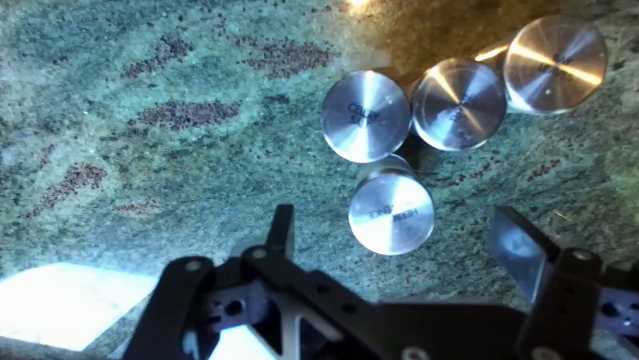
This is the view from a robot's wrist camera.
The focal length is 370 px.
**Give me the width of the shiny lid at (367, 106), please. Report lengths in cm. Answer in a sentence.**
Measured across, the shiny lid at (367, 106) comes to 4.5 cm.

